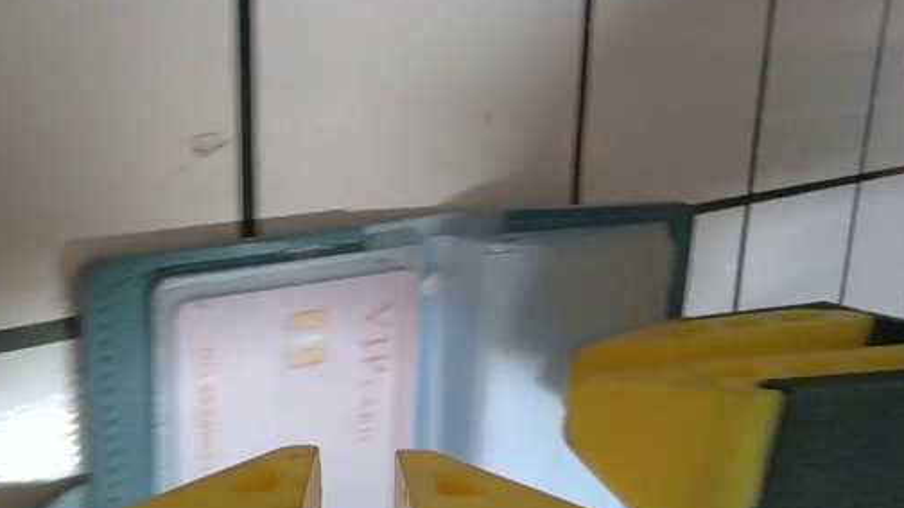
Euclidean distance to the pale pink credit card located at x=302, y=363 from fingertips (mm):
49
